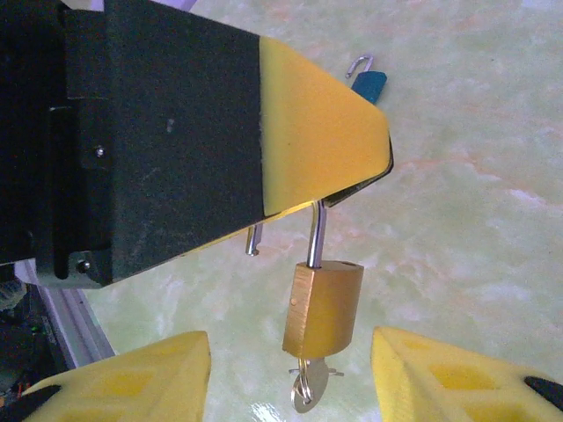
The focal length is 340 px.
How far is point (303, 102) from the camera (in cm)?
6.9
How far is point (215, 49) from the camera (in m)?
0.07
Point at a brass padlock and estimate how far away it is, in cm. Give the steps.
Pixel: (325, 292)
Edges: (314, 358), (330, 261)
Apparent size = √((330 − 314)² + (358 − 261)²) = 98 px
Real size ≈ 2.6 cm
Distance = focal length × real size / apparent size = 340 × 2.6 / 98 = 9.0 cm
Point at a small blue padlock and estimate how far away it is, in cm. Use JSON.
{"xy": [368, 85], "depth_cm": 26.4}
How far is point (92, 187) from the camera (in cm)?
7.8
